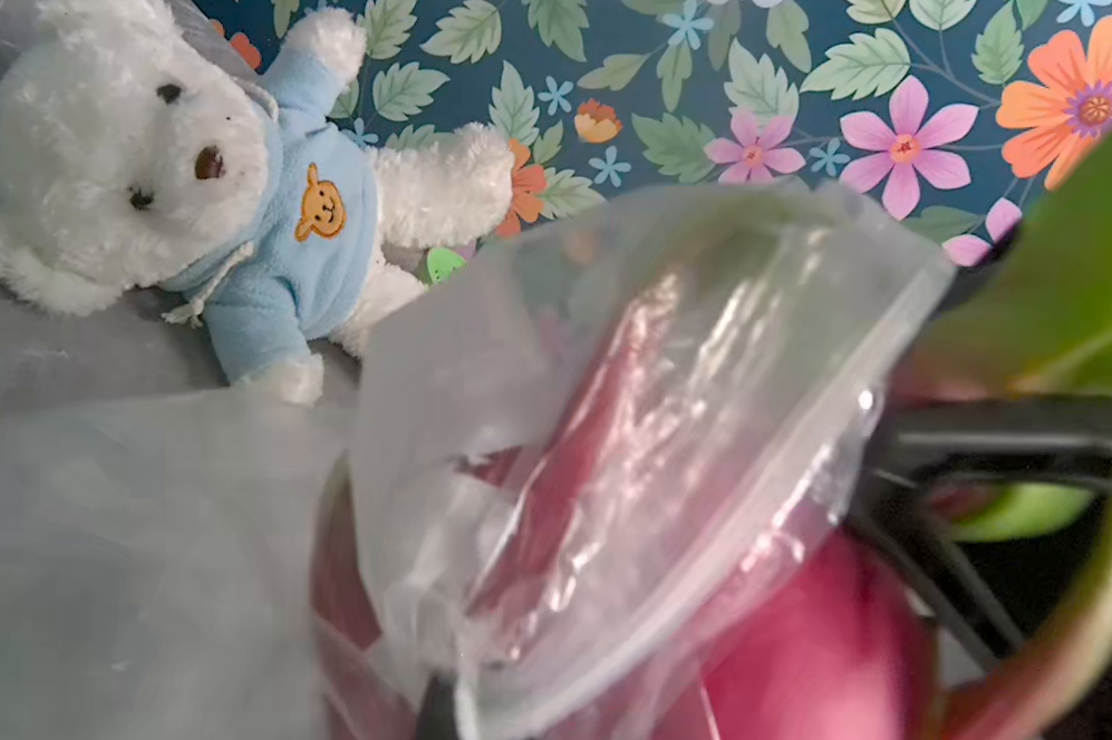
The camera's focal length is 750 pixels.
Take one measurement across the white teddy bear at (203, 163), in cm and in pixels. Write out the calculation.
Actual span ≈ 24.4 cm
Edge pixels: (0, 85), (418, 247)
Span in the image = √((418 - 0)² + (247 - 85)²) = 448 px
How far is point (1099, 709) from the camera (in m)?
0.122
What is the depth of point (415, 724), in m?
0.090
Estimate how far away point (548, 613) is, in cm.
8.6
